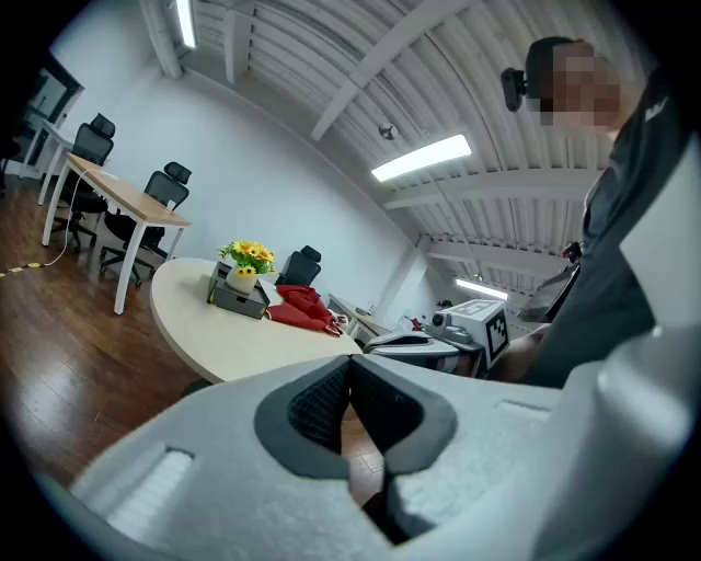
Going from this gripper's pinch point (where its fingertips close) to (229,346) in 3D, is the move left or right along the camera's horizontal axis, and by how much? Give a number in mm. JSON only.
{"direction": "left", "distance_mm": 298}

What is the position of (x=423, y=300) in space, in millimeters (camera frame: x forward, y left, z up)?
(4117, -1900, -592)

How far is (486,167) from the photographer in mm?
1381

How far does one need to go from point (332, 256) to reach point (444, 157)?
2100 mm

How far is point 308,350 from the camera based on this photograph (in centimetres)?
55.6

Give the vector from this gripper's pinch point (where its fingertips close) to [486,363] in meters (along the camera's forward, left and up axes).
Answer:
(0.022, -0.133, -0.035)

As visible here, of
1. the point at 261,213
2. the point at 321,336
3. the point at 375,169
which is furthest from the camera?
the point at 261,213

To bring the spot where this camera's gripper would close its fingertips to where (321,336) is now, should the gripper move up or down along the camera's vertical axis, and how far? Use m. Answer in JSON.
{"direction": "down", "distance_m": 0.217}

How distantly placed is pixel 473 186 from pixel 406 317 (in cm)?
307.9

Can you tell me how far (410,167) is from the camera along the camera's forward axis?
145.2cm

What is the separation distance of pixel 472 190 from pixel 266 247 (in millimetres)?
2823

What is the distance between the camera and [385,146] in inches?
76.76

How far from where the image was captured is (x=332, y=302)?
2819mm

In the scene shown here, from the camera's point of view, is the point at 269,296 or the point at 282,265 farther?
the point at 282,265

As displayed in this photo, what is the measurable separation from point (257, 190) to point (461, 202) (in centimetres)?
296.7

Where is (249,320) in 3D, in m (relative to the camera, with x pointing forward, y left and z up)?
(0.492, 0.337, -0.141)

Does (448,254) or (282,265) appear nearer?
(282,265)

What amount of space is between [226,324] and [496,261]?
350.4cm

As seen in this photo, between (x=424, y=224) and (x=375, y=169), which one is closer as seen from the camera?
(x=375, y=169)

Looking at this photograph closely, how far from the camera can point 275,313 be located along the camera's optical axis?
2.010 feet

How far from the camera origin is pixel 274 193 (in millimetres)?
2145

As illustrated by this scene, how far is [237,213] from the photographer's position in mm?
1983

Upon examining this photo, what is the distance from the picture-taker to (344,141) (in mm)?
2226

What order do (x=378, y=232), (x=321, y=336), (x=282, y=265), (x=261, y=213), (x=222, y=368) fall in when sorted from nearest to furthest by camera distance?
(x=222, y=368), (x=321, y=336), (x=261, y=213), (x=282, y=265), (x=378, y=232)

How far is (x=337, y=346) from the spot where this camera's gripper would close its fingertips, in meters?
0.675

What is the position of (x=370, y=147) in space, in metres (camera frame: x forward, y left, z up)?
(2.103, -0.301, 1.967)

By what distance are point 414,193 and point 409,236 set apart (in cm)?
111.9
